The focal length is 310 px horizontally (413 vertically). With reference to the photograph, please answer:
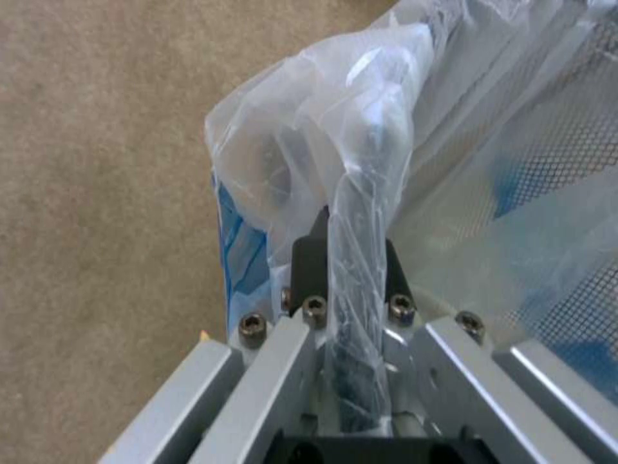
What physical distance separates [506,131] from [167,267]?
13.14 inches

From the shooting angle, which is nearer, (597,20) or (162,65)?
(597,20)

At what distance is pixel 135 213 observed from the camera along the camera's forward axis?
0.359 metres

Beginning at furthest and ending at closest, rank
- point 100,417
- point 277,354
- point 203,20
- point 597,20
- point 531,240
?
point 203,20 > point 100,417 > point 531,240 > point 597,20 > point 277,354

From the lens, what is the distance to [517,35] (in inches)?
6.17

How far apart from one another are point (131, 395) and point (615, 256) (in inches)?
15.36

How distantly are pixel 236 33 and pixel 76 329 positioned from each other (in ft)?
1.196

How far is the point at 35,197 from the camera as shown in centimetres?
32.5

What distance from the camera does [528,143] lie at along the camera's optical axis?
184mm

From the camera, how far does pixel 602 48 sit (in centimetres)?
15.5

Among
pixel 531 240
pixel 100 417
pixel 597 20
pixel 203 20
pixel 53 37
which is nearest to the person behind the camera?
pixel 597 20

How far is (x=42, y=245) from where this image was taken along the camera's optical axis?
1.033ft

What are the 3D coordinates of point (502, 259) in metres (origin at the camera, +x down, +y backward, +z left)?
(0.012, -0.205, -0.128)

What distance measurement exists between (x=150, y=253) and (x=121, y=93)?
166 millimetres

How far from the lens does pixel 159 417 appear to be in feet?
0.215

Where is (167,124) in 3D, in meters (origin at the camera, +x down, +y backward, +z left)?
(-0.108, -0.406, 0.183)

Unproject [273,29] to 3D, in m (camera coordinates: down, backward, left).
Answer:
(-0.249, -0.504, 0.057)

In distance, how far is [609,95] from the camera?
0.162 m

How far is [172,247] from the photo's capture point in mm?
362

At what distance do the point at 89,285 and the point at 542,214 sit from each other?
0.395 metres

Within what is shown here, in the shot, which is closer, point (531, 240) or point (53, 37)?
point (531, 240)

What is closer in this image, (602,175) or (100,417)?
(602,175)

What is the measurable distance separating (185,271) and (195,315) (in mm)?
40
